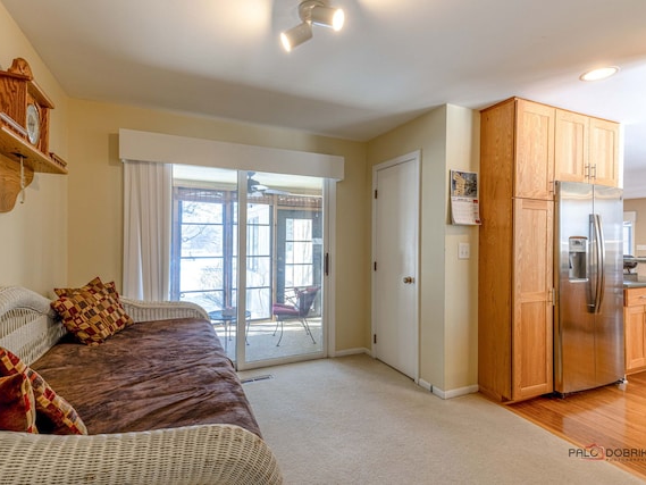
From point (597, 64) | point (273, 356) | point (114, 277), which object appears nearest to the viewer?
point (597, 64)

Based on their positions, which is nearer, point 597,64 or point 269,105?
point 597,64

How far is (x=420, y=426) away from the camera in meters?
2.29

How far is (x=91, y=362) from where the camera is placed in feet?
5.45

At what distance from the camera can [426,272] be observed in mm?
2916

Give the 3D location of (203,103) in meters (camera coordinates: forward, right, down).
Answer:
(2.71, -0.98, -1.14)

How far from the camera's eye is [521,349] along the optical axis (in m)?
2.62

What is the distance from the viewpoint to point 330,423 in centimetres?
231

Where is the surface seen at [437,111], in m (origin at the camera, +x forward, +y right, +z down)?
(2.80, 0.95, -1.09)

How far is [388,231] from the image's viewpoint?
11.3 ft

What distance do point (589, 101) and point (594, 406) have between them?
92.9 inches

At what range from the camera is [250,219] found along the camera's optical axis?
10.7ft

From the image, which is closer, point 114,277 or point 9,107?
point 9,107

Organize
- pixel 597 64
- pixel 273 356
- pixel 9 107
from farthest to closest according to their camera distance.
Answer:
pixel 273 356, pixel 597 64, pixel 9 107

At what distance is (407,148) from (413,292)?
53.1 inches

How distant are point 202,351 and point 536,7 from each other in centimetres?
242

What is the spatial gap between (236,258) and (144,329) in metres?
1.11

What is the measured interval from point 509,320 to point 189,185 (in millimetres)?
2918

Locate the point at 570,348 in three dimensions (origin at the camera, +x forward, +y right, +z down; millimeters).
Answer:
(2762, 2003, 857)

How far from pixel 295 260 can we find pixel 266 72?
6.11 ft

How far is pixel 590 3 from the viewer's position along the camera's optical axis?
156cm

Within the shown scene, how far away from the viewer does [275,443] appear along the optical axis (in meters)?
2.07

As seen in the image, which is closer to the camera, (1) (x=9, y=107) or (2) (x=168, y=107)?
(1) (x=9, y=107)
